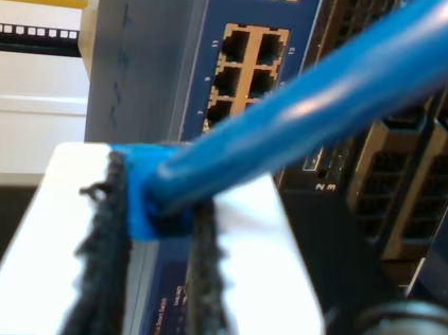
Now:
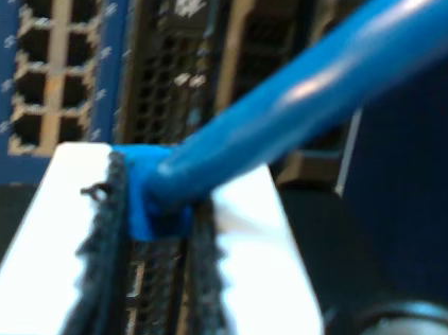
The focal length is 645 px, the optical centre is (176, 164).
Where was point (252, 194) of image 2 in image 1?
moved
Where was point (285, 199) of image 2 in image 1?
on the gripper
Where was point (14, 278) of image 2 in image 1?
on the gripper
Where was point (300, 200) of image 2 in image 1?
on the gripper
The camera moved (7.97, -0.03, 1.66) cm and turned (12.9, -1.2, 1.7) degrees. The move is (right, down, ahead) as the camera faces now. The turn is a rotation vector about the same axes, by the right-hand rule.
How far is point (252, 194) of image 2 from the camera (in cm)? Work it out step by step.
Match in image 1: it moved, so can't triangulate
Estimated depth ≈ 9.4 cm
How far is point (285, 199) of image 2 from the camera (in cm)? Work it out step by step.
Match in image 1: it moves with the camera, so can't triangulate
Estimated depth ≈ 9.3 cm
